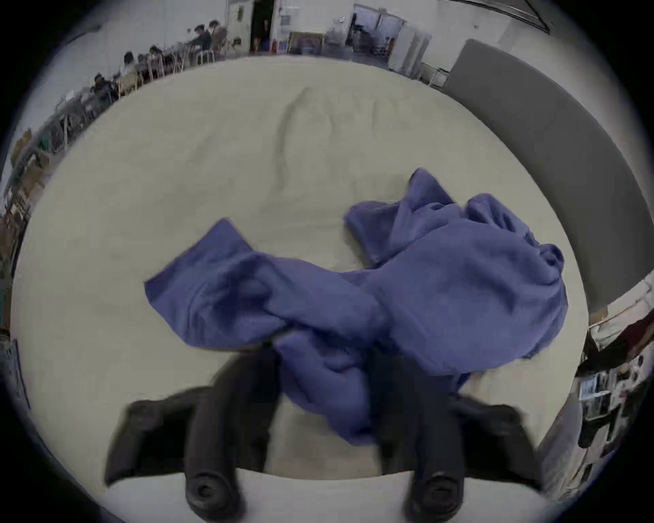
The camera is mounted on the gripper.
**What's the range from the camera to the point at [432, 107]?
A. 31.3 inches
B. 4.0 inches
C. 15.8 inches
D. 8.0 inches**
C. 15.8 inches

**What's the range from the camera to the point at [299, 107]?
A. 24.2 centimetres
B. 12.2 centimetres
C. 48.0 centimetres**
A. 24.2 centimetres

